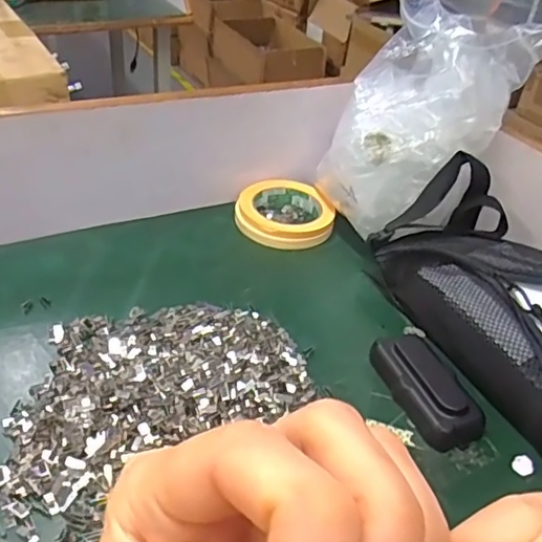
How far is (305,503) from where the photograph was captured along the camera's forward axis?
98mm

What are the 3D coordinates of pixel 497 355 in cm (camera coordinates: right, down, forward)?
(17.5, 6.5, 46.4)

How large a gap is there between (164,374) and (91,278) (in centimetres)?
16.4

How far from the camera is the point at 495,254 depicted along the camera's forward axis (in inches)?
21.54

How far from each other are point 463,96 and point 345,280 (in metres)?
0.204

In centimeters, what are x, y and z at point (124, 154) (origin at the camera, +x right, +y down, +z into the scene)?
(-14.7, -11.7, 60.0)

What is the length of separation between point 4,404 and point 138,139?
28.7 cm

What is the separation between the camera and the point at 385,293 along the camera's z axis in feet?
1.919

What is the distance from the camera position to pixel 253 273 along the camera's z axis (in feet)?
1.973

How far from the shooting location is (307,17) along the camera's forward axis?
2.356 m

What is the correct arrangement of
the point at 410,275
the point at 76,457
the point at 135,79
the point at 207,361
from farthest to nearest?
the point at 135,79, the point at 410,275, the point at 207,361, the point at 76,457

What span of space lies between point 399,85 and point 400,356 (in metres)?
0.283

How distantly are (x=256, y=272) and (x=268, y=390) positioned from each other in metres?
0.172

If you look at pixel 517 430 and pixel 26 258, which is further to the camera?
pixel 26 258

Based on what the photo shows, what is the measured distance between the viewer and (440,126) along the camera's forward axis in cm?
55.6

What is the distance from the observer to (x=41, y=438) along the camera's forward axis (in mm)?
409

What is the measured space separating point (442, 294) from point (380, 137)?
163 millimetres

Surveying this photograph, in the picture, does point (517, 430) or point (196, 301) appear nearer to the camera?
point (517, 430)

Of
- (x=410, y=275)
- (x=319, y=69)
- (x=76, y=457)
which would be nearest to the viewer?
(x=76, y=457)

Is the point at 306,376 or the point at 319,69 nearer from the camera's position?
the point at 306,376

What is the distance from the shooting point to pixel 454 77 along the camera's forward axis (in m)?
0.537

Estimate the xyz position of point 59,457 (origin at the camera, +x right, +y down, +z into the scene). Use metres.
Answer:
(-0.141, 0.124, 0.399)

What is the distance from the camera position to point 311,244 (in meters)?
0.639
